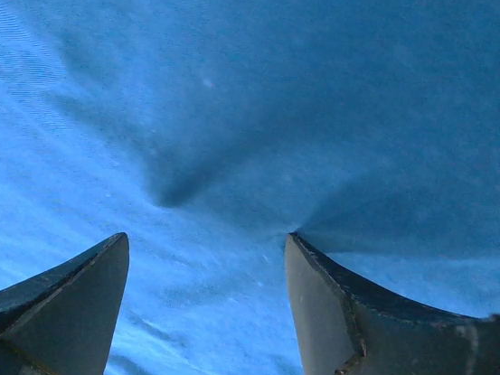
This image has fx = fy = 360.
- TCP to the blue cloth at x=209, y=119 along tool axis: 21 millimeters.
- the blue cloth lateral position vs fingertips: 2 millimeters right.
